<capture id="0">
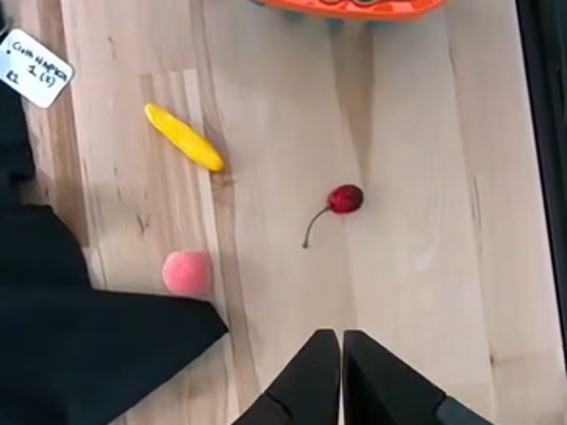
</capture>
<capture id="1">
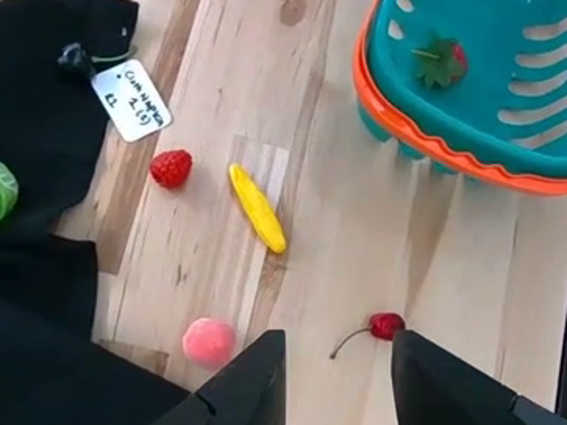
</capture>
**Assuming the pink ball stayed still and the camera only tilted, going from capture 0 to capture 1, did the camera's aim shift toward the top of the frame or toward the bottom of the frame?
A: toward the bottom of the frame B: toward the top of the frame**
B: toward the top of the frame

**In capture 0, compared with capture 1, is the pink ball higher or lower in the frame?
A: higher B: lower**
A: higher

